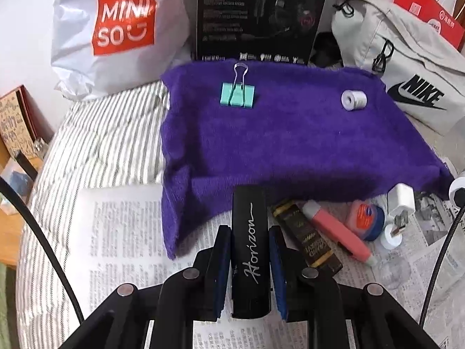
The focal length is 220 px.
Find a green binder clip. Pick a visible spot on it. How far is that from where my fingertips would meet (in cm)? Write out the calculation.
Where the fingertips would meet: at (249, 232), depth: about 13.1 cm
Green binder clip: at (235, 95), depth: about 26.1 cm
Ahead = object depth - fingertip depth = 26.1 - 13.1 = 13.0 cm
Right of the fingertips: about -1.7 cm
Down from the fingertips: about -13.7 cm
Total distance = sqrt(ahead^2 + right^2 + down^2) = sqrt(13.0^2 + (-1.7)^2 + (-13.7)^2) = 19.0 cm
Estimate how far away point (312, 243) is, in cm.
16.5
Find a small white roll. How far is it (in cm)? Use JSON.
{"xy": [353, 100], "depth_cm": 28.1}
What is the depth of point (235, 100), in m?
0.262
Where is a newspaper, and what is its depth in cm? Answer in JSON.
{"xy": [116, 246], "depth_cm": 14.9}
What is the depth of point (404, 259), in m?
0.169
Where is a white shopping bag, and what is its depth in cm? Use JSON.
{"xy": [120, 19], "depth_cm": 17.3}
